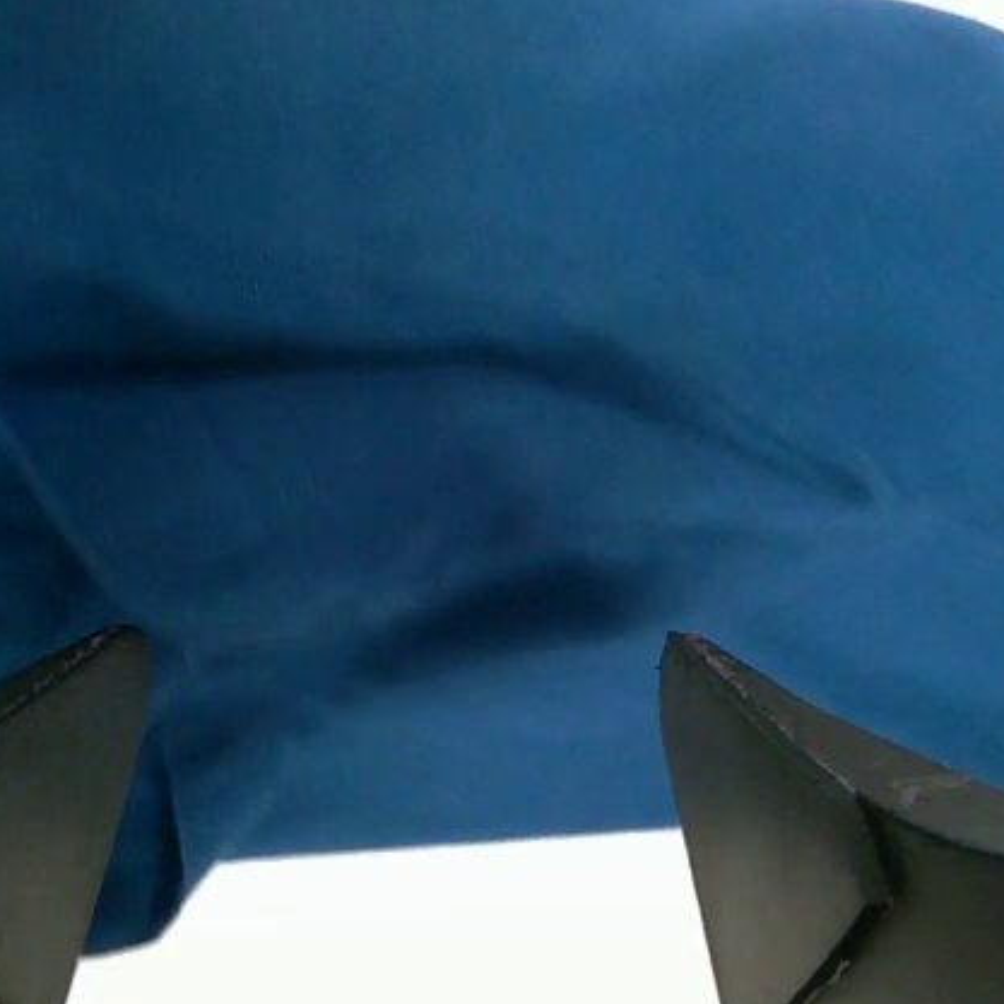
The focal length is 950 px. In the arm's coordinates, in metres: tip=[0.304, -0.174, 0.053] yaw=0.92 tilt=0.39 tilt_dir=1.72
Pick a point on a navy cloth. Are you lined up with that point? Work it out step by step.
Navy cloth: at (410, 335)
Spot straight below the gripper: (370, 576)
Gap right in the image: about 0.008 m
Gap up in the image: about 0.044 m
Image right, in the arm's axes = (cos(yaw), sin(yaw)) = (cos(0.92), sin(0.92)) = (0.606, 0.796)
Image up, in the arm's axes = (-sin(yaw), cos(yaw)) = (-0.796, 0.606)
Move = gap right * image right + gap up * image up = 0.008 * (0.606, 0.796) + 0.044 * (-0.796, 0.606) = (-0.030, 0.033) m
New position = tip + move = (0.304, -0.174) + (-0.030, 0.033) = (0.274, -0.141) m
Length of the move = sqrt((-0.030)^2 + 0.033^2) = 0.045 m
Lined up (within 0.02 m)? 0.045 >= 0.02, so no
